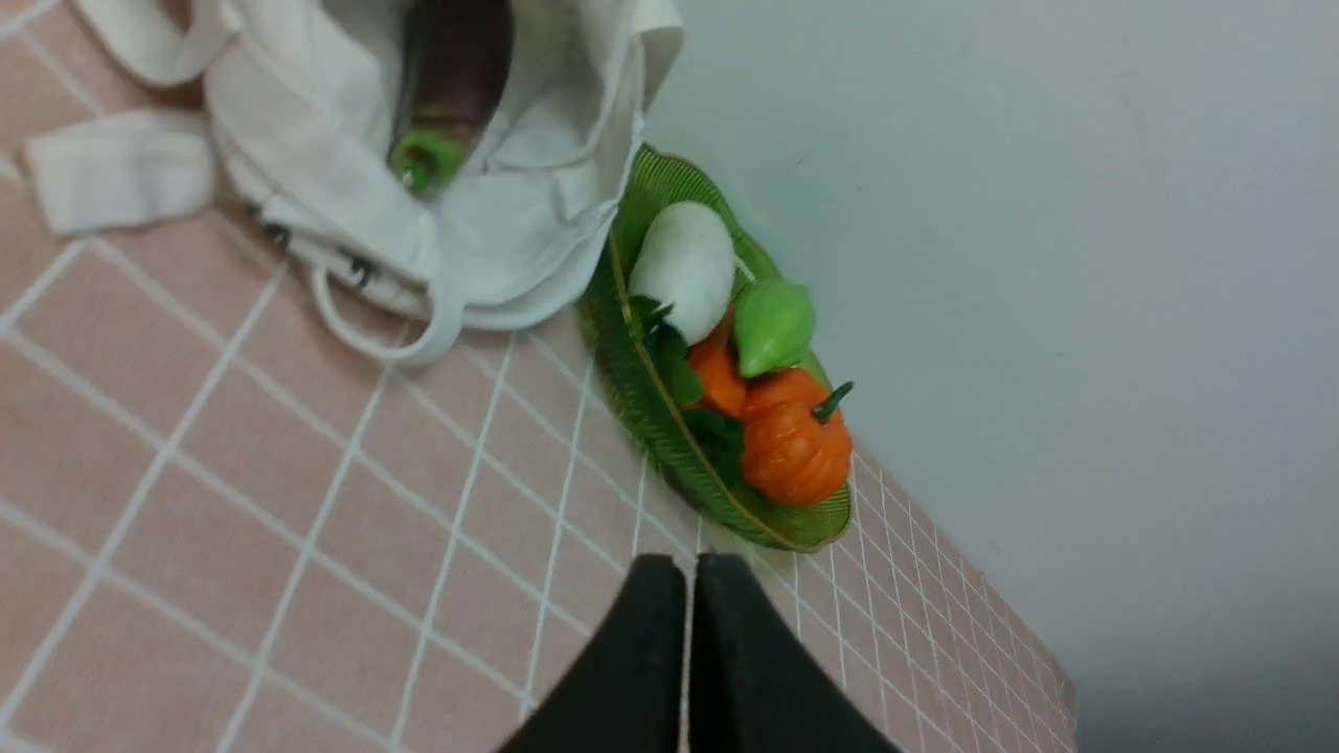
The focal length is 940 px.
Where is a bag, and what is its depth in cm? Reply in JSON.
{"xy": [476, 257], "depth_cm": 35.9}
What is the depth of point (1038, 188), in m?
0.58
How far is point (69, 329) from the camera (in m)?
0.23
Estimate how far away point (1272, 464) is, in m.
0.68
